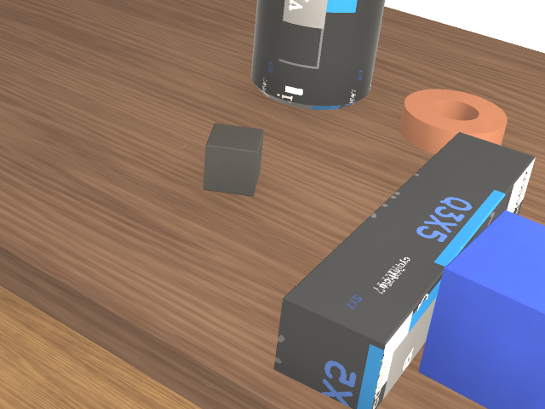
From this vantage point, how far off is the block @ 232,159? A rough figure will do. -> 465 mm
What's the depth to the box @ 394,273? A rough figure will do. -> 355 mm
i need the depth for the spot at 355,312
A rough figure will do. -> 330 mm
